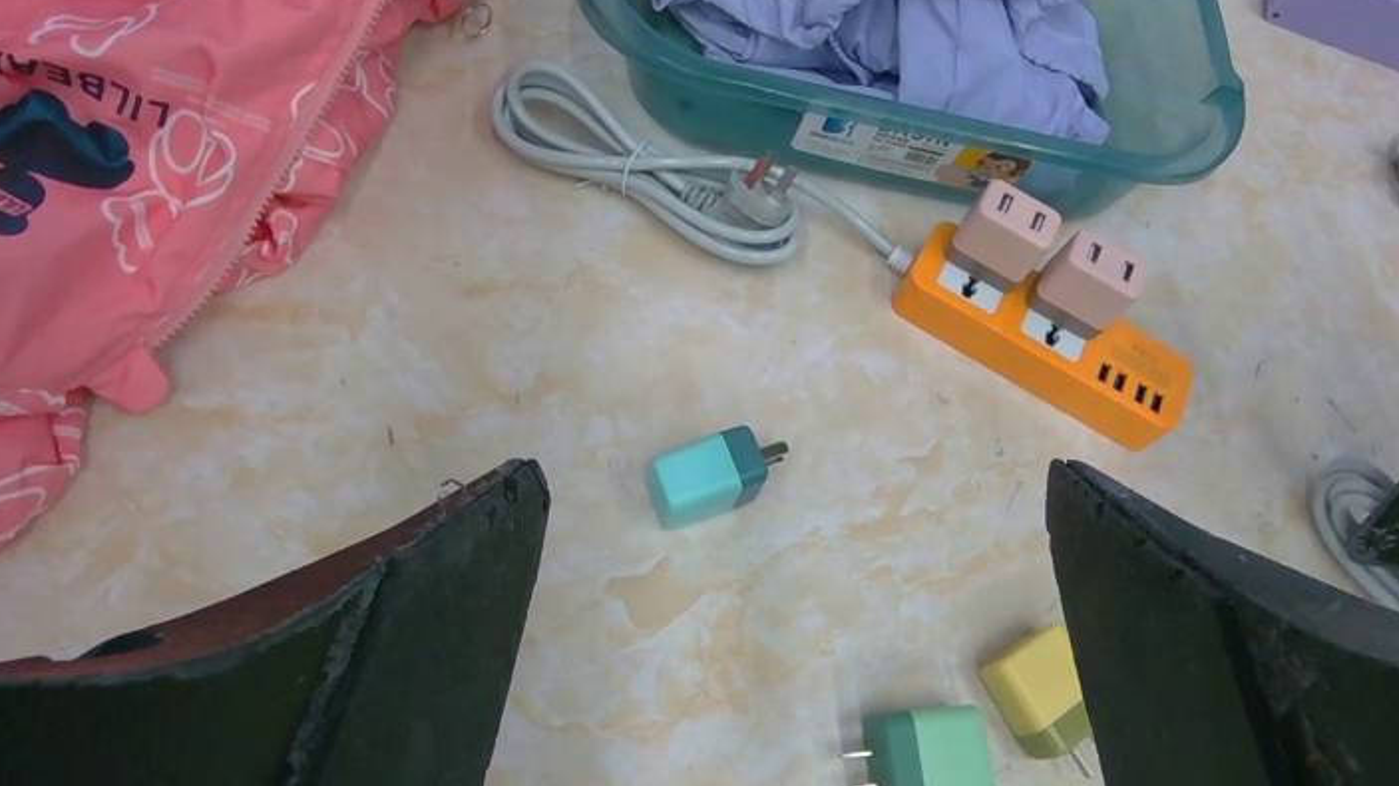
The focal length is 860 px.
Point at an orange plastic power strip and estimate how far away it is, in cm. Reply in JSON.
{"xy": [1123, 391], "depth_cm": 43.8}
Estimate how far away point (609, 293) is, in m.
0.429
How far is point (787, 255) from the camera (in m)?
0.440
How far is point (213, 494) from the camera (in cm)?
35.0
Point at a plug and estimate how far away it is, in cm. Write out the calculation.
Location: (713, 472)
Edges: (651, 499), (787, 448)
Size in the image = sqrt((787 - 651)**2 + (499 - 448)**2) = 145 px
Actual size ~ 6.4 cm
Depth = focal length * actual size / size in the image = 860 * 6.4 / 145 = 38.0 cm
